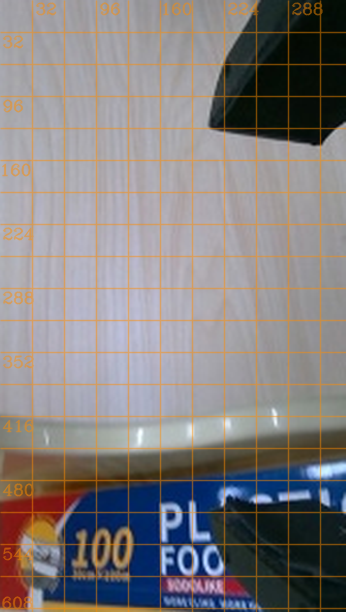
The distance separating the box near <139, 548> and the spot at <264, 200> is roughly 0.257 m.
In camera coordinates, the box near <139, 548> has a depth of 0.183 m.
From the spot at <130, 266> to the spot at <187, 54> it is 0.190 m.
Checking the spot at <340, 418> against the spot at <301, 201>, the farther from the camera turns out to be the spot at <301, 201>.
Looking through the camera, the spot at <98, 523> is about 0.195 m away.
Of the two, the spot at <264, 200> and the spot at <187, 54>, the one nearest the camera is the spot at <264, 200>.
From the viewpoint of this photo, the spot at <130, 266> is 0.354 m away.
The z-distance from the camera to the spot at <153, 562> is 0.179 m.
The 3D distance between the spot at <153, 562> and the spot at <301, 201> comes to 0.266 m.
